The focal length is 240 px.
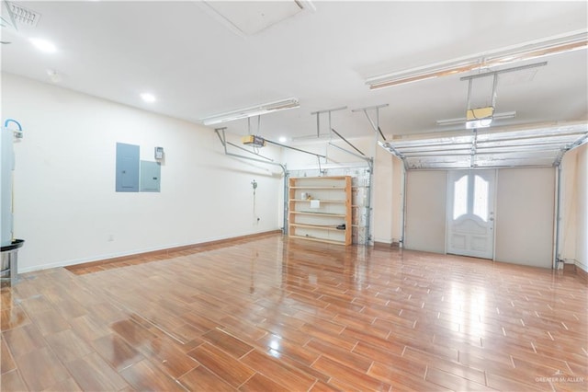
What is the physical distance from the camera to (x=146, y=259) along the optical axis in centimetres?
476

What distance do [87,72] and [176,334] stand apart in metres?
3.65

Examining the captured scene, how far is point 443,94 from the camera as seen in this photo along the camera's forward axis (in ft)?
12.2

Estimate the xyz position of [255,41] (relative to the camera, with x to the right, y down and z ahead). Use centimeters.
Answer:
(-40, -162, 257)

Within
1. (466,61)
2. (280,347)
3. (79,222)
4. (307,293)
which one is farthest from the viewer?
(79,222)

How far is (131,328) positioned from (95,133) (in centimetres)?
363

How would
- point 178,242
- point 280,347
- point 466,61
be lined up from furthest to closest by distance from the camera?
point 178,242 → point 466,61 → point 280,347

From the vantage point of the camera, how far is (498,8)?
202 centimetres

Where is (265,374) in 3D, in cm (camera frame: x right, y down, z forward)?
(-21, 132, 181)

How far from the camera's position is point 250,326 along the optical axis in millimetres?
2475

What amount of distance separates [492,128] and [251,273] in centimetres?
603

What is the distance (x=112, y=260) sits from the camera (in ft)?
14.7

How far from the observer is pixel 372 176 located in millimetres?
6750

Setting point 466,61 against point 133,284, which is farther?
point 133,284

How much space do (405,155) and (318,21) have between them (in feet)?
13.5

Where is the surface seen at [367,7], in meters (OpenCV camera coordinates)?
(0.62, -1.58, 2.06)

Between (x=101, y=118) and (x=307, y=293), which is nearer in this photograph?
(x=307, y=293)

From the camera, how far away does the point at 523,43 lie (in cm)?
239

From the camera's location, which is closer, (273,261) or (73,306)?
(73,306)

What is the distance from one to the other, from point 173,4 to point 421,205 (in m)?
6.36

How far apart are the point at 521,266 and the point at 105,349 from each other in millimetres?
7054

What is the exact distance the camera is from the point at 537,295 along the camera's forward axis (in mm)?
3473

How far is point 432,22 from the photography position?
220 centimetres
